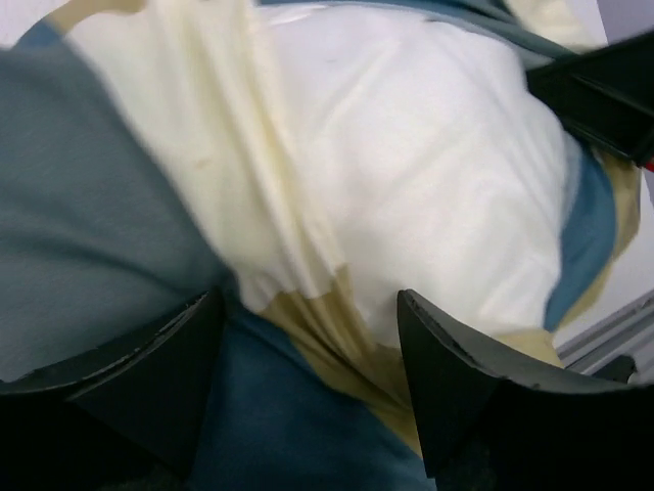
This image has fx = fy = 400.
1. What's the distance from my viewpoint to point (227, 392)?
129 millimetres.
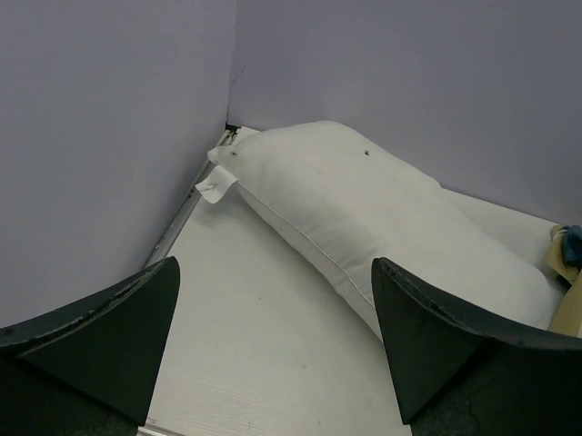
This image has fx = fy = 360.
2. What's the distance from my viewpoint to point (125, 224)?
559 millimetres.
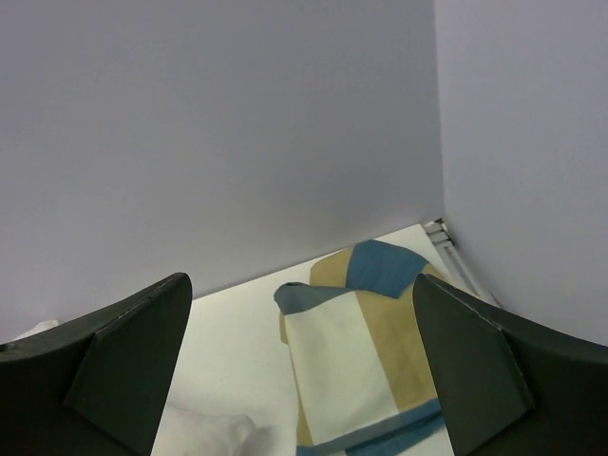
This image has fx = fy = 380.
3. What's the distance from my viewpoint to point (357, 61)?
554 millimetres.
